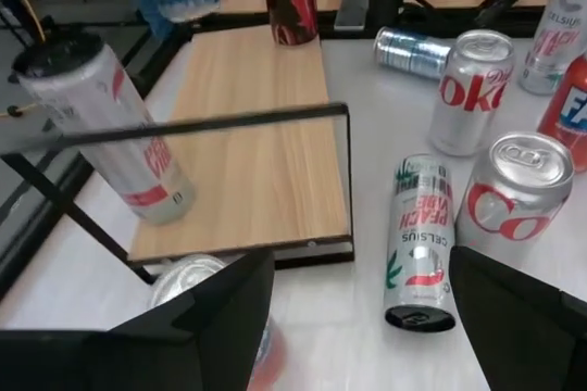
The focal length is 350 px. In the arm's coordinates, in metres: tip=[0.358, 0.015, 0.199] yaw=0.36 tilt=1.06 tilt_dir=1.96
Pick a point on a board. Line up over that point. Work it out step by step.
Board: at (248, 152)
Spot straight below the gripper: below the image
Gap right in the image: about -0.103 m
Gap up in the image: about 0.225 m
Image right, in the arm's axes = (cos(yaw), sin(yaw)) = (cos(0.36), sin(0.36)) = (0.936, 0.352)
Image up, in the arm's axes = (-sin(yaw), cos(yaw)) = (-0.352, 0.936)
Move = gap right * image right + gap up * image up = -0.103 * (0.936, 0.352) + 0.225 * (-0.352, 0.936) = (-0.176, 0.174) m
Target = tip + move = (0.358, 0.015) + (-0.176, 0.174) = (0.182, 0.189) m
Distance to move = sqrt((-0.176)^2 + 0.174^2) = 0.247 m
Lined up before the move (within 0.02 m)? 0.247 >= 0.02, so no
